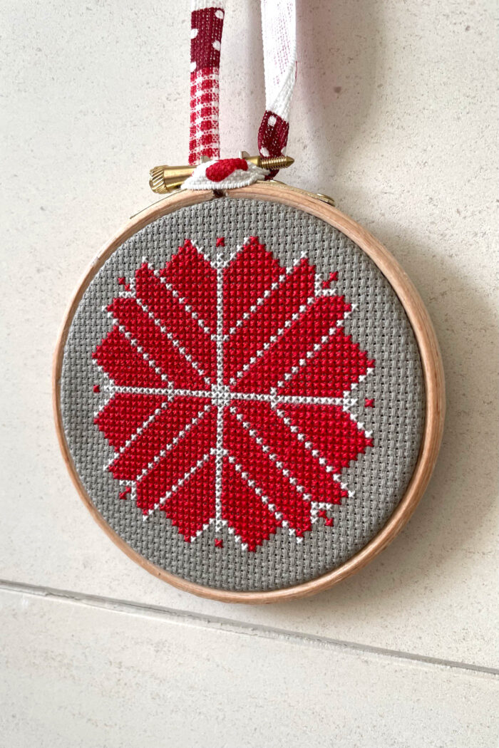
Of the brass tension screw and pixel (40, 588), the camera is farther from pixel (40, 588).
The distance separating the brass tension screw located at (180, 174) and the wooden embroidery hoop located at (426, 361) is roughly 3 inches.
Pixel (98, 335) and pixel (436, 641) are 5 inches apart.
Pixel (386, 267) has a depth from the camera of 10 inches.
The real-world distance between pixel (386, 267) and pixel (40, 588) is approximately 6 inches.
